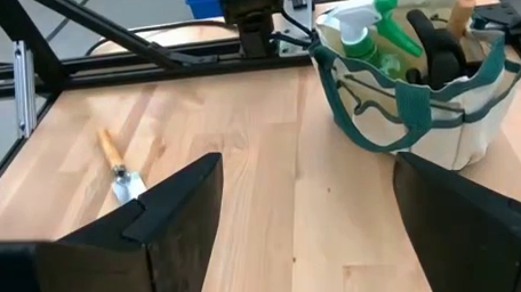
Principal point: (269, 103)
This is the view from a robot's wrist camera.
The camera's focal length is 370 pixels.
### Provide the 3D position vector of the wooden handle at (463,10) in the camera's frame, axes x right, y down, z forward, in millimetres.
(168, -82, 321)

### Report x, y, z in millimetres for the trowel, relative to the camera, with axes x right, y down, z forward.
(-176, 100, 453)

